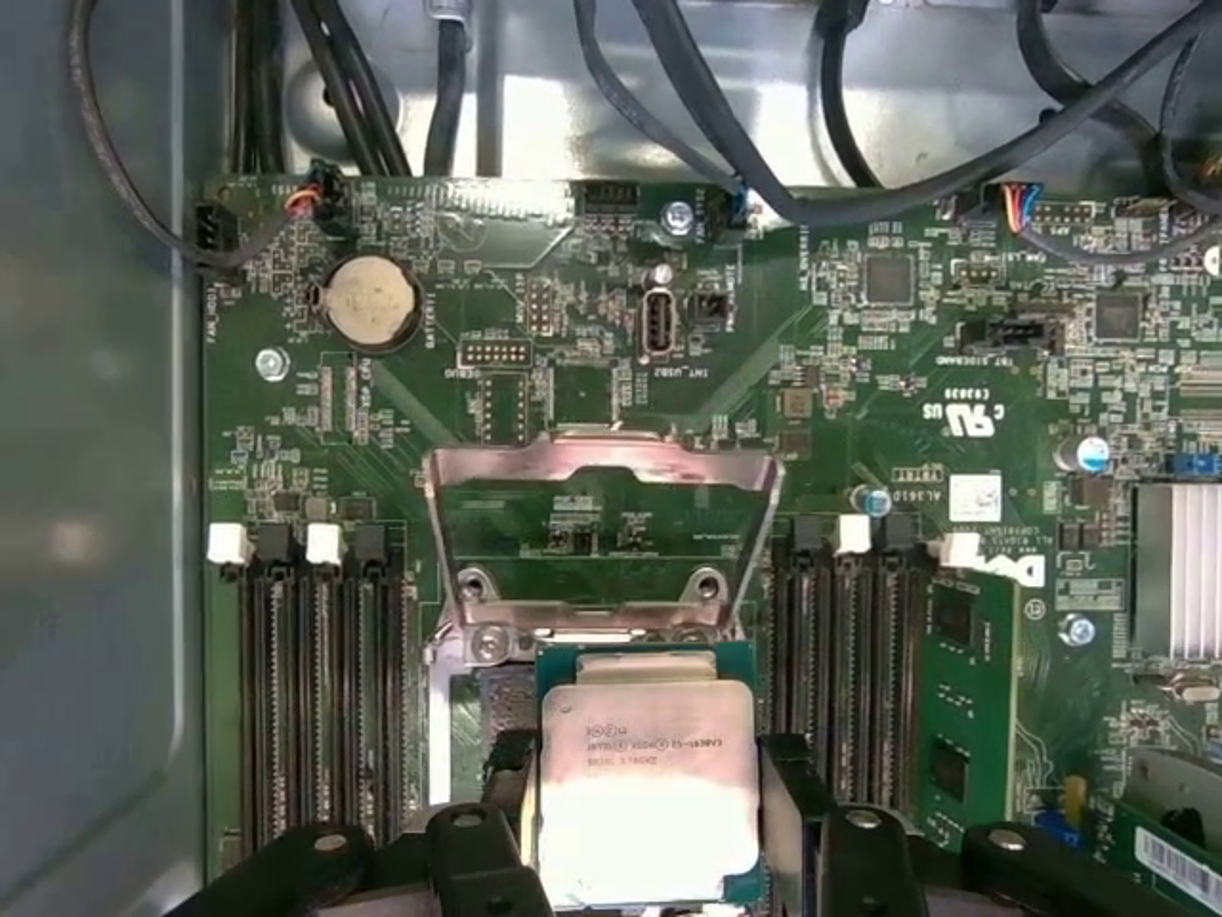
The width of the coin battery is 21 millimetres.
In camera coordinates, the gripped cpu has a depth of 147 millimetres.
Measured point to point, the gripped cpu @ (644, 791) and the cpu cover @ (596, 465) are 72 millimetres apart.
